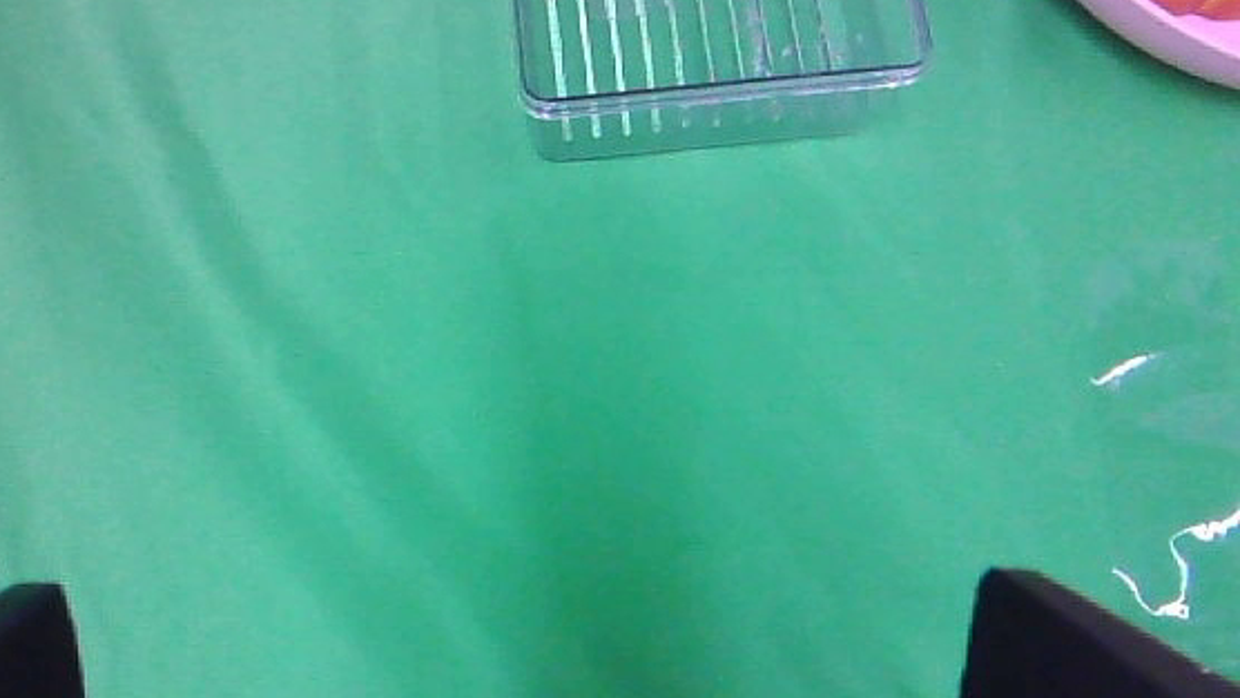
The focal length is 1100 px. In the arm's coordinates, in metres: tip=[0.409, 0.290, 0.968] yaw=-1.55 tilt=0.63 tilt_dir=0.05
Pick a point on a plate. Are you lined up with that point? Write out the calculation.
Plate: at (1203, 45)
Spot straight below the gripper: (518, 658)
Offset right in the picture ≈ 0.229 m
Offset up in the picture ≈ 0.203 m
Picture right, in the arm's axes = (cos(yaw), sin(yaw)) = (cos(-1.55), sin(-1.55)) = (0.021, -1.000)
Picture up, in the arm's axes = (-sin(yaw), cos(yaw)) = (1.000, 0.021)
Move = offset right · picture right + offset up · picture up = 0.229 · (0.021, -1.000) + 0.203 · (1.000, 0.021) = (0.208, -0.225) m
Goal = tip + move = (0.409, 0.290) + (0.208, -0.225) = (0.617, 0.065) m
Length of the move = √(0.208² + (-0.225)²) = 0.306 m
Lined up (within 0.02 m)? 0.306 ≥ 0.02, so no
